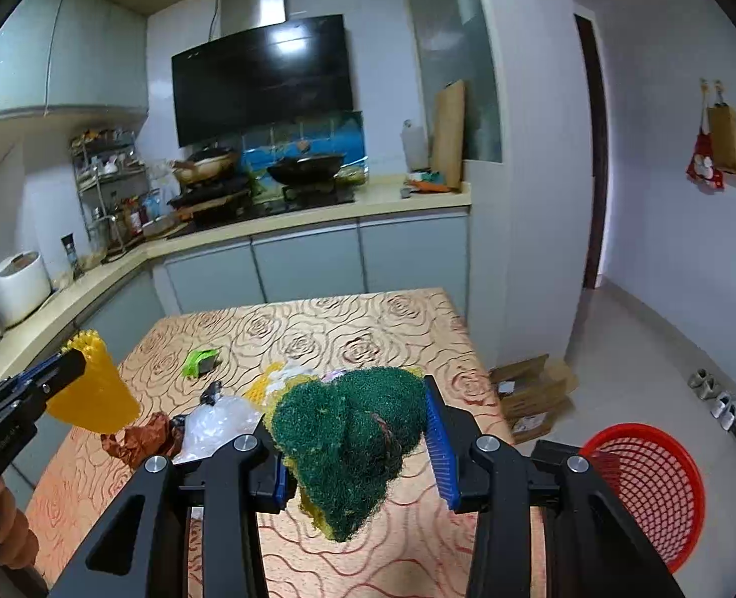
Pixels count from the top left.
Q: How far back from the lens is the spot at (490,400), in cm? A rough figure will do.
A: 33
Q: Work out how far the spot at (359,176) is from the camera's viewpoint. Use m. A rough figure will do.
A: 1.40
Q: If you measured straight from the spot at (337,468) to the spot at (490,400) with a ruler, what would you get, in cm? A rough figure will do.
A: 31
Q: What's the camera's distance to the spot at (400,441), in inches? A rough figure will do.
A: 3
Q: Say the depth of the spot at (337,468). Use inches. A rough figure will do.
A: 3
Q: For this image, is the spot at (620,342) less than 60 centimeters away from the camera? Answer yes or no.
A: No.
